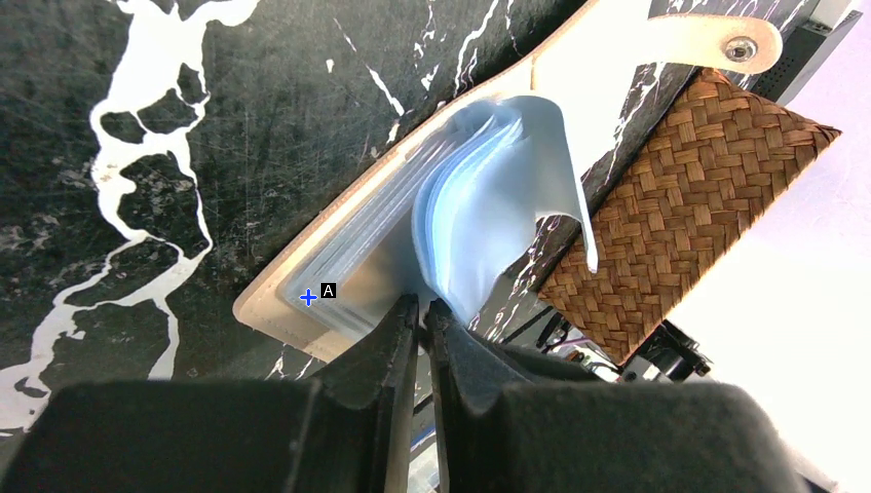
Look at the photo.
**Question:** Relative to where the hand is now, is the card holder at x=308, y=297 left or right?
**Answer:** left

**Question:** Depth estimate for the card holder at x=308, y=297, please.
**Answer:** 12.3 centimeters

